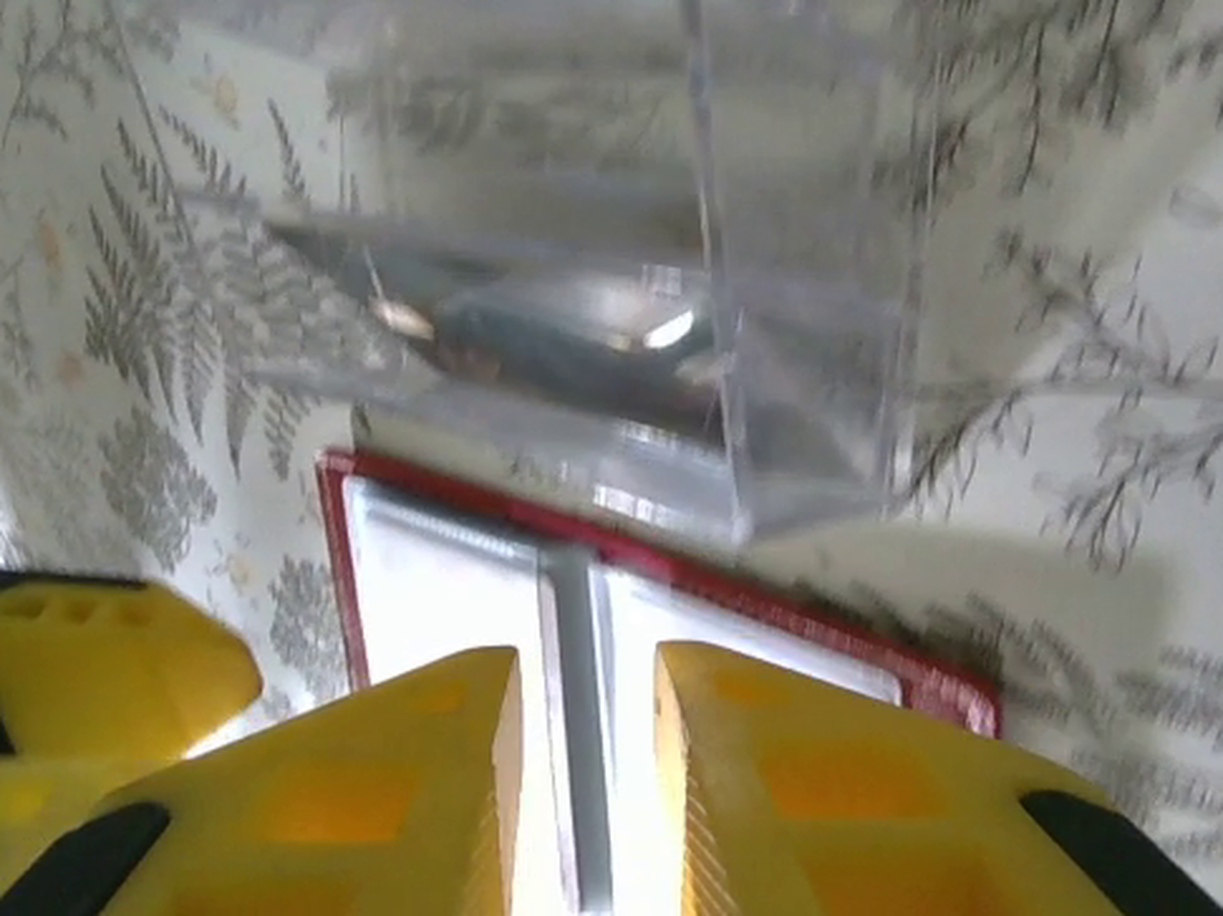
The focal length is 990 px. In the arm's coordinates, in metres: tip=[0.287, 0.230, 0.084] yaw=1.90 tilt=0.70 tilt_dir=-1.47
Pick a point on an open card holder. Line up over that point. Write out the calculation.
Open card holder: at (750, 624)
Spot straight below the gripper: (895, 438)
Offset right in the image ~ -0.021 m
Offset up in the image ~ -0.039 m
Image right, in the arm's axes = (cos(yaw), sin(yaw)) = (cos(1.90), sin(1.90)) = (-0.323, 0.946)
Image up, in the arm's axes = (-sin(yaw), cos(yaw)) = (-0.946, -0.323)
Move = offset right * image right + offset up * image up = -0.021 * (-0.323, 0.946) + (-0.039) * (-0.946, -0.323) = (0.044, -0.007) m
Goal = tip + move = (0.287, 0.230) + (0.044, -0.007) = (0.331, 0.223) m
Distance to move = sqrt(0.044**2 + (-0.007)**2) = 0.045 m
Lined up before the move (within 0.02 m)? 0.045 >= 0.02, so no
